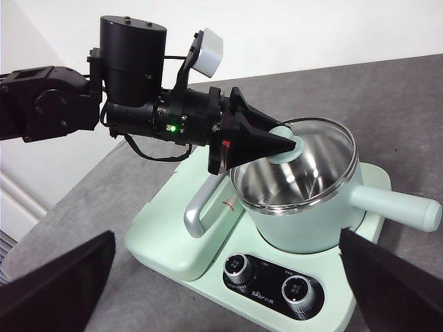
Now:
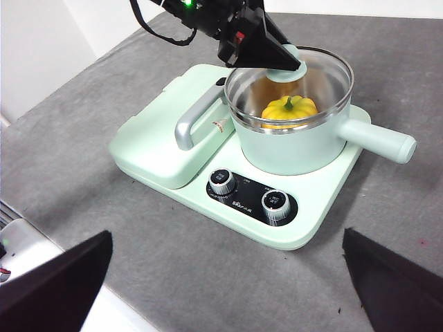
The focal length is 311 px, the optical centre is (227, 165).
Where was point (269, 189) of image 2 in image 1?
[290, 273]
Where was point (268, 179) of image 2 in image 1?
[288, 260]
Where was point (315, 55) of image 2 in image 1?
[314, 124]
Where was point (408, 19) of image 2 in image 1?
[412, 58]
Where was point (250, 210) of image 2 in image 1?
[271, 301]
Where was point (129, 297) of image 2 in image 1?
out of view
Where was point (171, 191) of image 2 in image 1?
[188, 283]
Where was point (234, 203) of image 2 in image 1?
[253, 293]
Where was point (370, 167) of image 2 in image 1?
[401, 228]
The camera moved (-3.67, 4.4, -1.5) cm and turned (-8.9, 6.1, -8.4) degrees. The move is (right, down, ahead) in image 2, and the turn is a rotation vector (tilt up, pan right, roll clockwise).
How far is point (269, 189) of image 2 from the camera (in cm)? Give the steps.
In image 1: (290, 273)
Lens distortion: small
Corrected for the turn = (290, 273) rotated by (8.9, -6.1, 8.4) degrees = (242, 225)
Disparity in y = 225 - 189 = 36 px
Pixels from centre = 225 - 165 = 60 px
Depth = (focal length * move down - pixels from centre * move ahead) / disparity = (311 * 4.4 - 60 * (-1.5)) / 36 = (1368.4 - (-90)) / 36 = 1458.4 / 36 = 40.5 cm
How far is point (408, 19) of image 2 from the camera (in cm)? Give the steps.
In image 1: (412, 58)
Lens distortion: small
Corrected for the turn = (412, 58) rotated by (8.9, -6.1, 8.4) degrees = (396, 36)
Disparity in y = 36 - 19 = 17 px
Pixels from centre = 36 - 165 = -129 px
Depth = (focal length * move down - pixels from centre * move ahead) / disparity = (311 * 4.4 - (-129) * (-1.5)) / 17 = (1368.4 - 193.5) / 17 = 1174.9 / 17 = 69.1 cm
